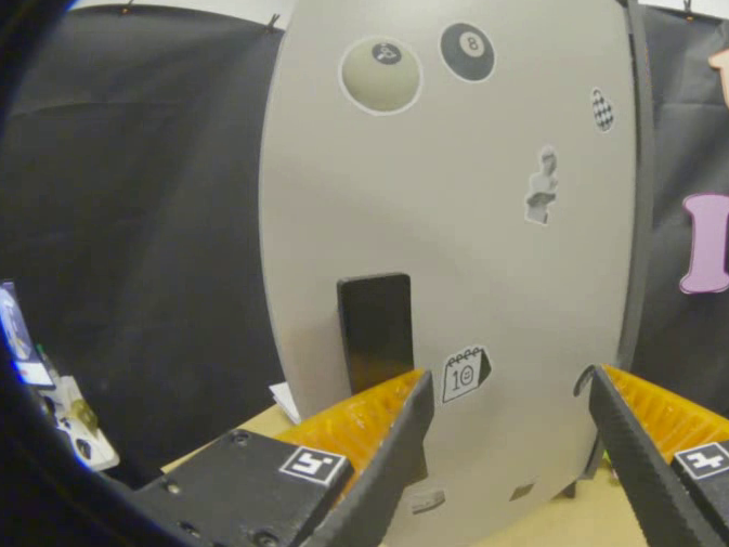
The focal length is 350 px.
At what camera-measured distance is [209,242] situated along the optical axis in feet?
3.442

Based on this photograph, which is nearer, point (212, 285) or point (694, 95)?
point (694, 95)

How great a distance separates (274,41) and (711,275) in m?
1.696

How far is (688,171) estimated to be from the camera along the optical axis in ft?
1.842

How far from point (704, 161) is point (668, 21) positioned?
22.10 inches

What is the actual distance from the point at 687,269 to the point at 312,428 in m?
0.981

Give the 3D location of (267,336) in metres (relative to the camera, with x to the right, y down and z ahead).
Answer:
(-0.368, 0.256, 1.209)

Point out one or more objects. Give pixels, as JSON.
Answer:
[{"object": "dark rectangular handle", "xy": [375, 330]}, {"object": "shoe cabinet door", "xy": [446, 200]}]

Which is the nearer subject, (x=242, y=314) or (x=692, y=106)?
(x=692, y=106)

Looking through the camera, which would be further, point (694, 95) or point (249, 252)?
point (249, 252)

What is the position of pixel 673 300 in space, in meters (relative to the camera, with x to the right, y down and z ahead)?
(0.797, 0.113, 0.657)

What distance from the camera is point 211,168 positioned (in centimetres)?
100.8

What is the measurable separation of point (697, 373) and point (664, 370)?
11.6cm

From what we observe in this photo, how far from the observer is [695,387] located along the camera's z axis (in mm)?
645

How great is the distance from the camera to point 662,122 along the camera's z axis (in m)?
0.573

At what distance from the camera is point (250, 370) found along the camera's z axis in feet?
3.860

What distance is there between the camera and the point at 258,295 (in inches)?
46.26

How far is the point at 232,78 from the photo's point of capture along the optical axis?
96.2 centimetres
